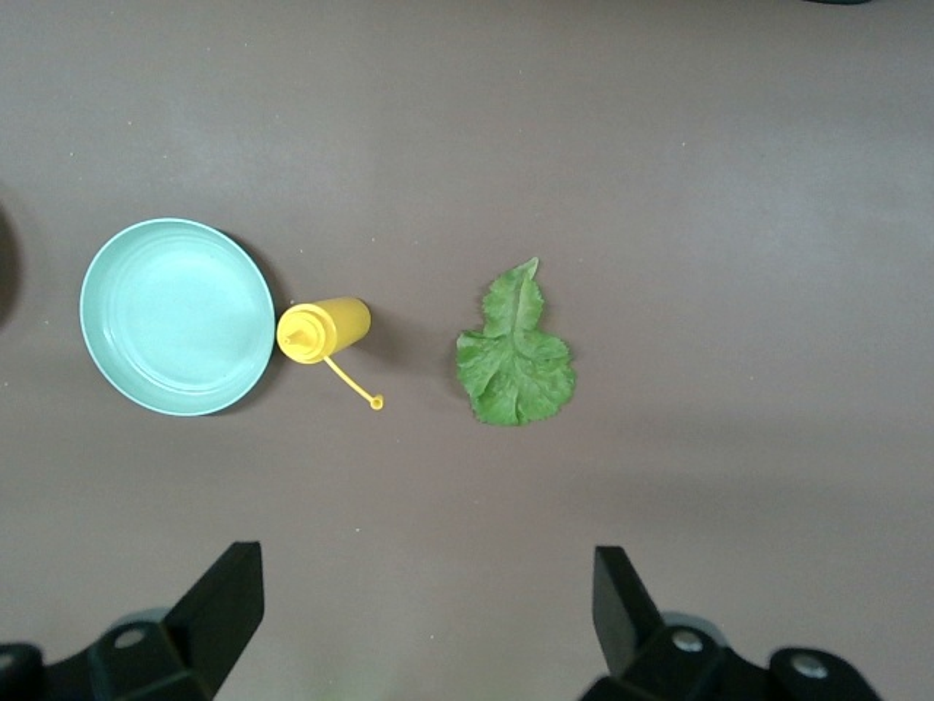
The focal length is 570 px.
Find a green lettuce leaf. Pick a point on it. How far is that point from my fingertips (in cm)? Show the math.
Where the fingertips would meet: pixel (433, 558), depth ≈ 16.4 cm
Green lettuce leaf: pixel (517, 376), depth ≈ 57.6 cm
Forward = object depth - fingertip depth = 57.6 - 16.4 = 41.2 cm
Right of the fingertips ≈ 5.8 cm
Down from the fingertips ≈ -3.6 cm
Distance = sqrt(forward^2 + right^2 + down^2) = sqrt(41.2^2 + 5.8^2 + (-3.6)^2) = 41.8 cm
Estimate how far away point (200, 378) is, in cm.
58.9
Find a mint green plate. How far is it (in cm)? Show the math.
Position in the image: (177, 300)
Edges: (177, 219), (177, 415)
Apparent size = 415 - 219 = 196 px
True size ≈ 19.8 cm
Depth = focal length * true size / apparent size = 570 * 19.8 / 196 = 57.6 cm
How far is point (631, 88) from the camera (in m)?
0.537
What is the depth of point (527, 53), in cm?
53.5
